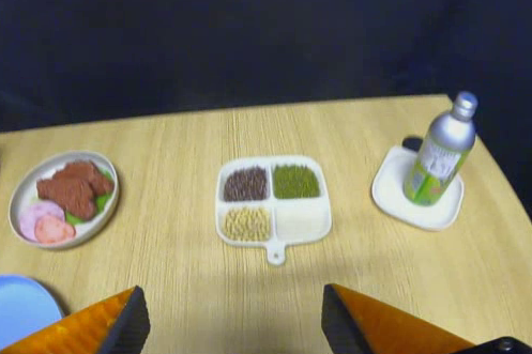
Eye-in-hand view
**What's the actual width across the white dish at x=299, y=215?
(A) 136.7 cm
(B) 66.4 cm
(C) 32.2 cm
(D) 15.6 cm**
D

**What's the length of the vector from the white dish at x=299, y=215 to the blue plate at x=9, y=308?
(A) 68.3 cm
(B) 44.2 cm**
B

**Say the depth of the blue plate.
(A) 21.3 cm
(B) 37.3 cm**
B

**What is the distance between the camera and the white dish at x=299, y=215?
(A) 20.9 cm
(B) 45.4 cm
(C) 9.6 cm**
B

